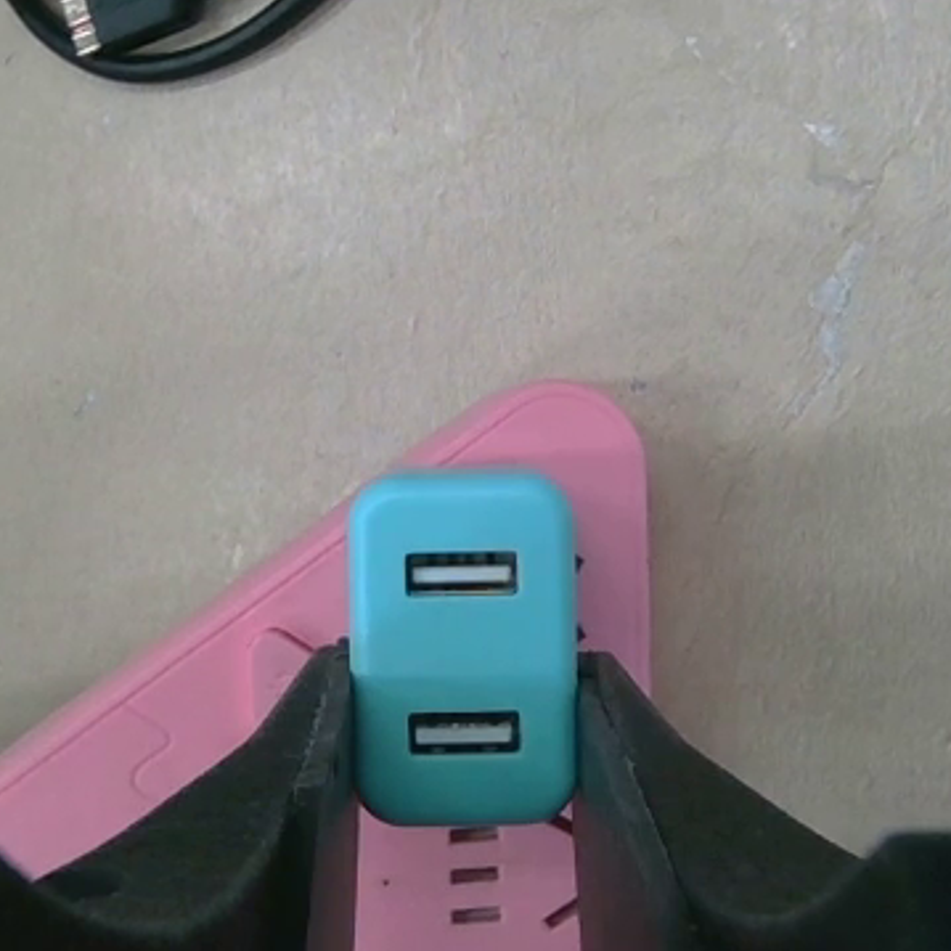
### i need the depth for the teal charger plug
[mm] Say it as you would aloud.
One hundred twenty-eight millimetres.

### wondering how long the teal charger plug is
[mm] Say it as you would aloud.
Thirty-nine millimetres.

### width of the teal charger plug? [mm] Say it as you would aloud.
Twenty-five millimetres.

